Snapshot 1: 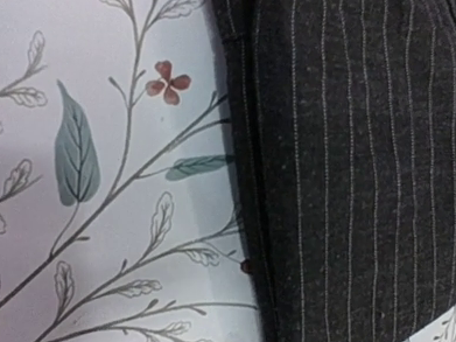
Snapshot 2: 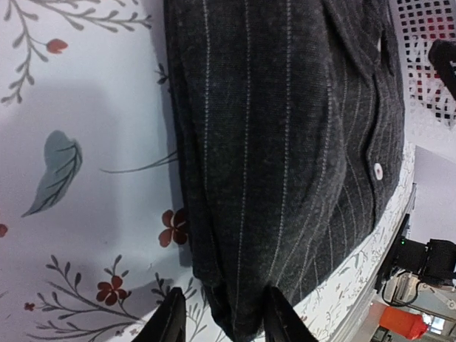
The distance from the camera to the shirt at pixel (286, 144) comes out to 7.3 cm.
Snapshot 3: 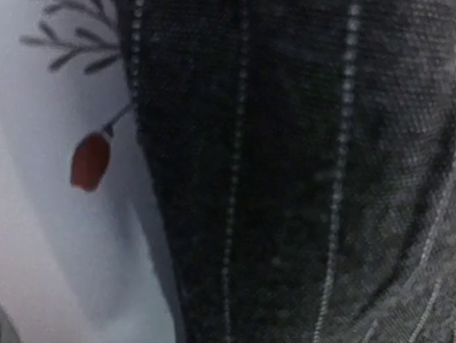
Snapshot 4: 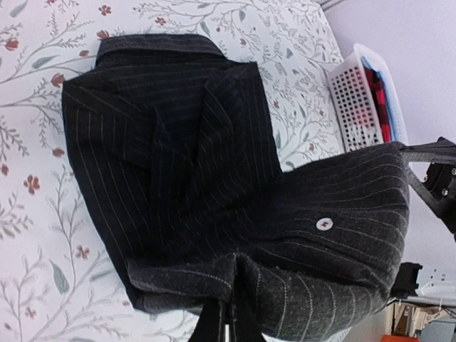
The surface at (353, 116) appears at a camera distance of 43.9 cm.
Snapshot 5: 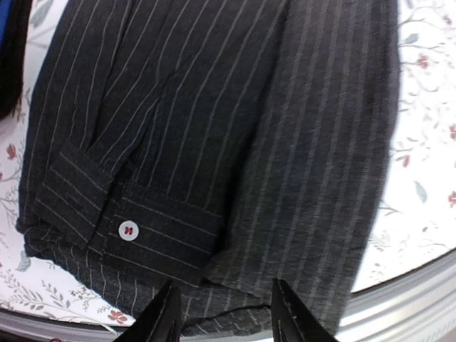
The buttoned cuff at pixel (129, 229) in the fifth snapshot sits 13.3 cm from the camera.
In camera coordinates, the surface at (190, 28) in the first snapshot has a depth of 12.6 cm.
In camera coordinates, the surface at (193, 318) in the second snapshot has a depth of 10.7 cm.
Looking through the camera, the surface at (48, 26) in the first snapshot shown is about 10.4 cm away.
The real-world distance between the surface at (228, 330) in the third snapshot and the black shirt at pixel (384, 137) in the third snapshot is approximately 4.1 cm.
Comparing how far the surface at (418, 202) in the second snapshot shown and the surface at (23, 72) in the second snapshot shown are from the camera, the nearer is the surface at (23, 72) in the second snapshot shown.
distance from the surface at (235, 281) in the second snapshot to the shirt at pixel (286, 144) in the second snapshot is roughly 5.0 cm
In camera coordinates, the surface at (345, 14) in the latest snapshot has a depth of 13.3 cm.
